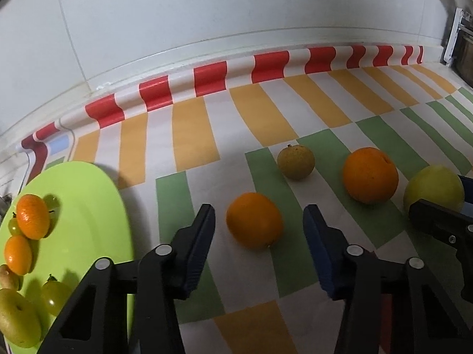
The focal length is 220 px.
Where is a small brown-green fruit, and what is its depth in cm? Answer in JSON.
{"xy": [295, 161], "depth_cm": 15.1}
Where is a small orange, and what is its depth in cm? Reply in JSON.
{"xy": [255, 219], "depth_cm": 11.6}
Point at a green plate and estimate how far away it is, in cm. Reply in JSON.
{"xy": [84, 196], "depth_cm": 13.9}
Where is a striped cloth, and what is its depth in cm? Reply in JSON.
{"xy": [190, 140], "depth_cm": 19.8}
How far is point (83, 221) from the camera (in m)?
0.129
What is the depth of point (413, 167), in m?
0.165
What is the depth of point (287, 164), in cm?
15.3
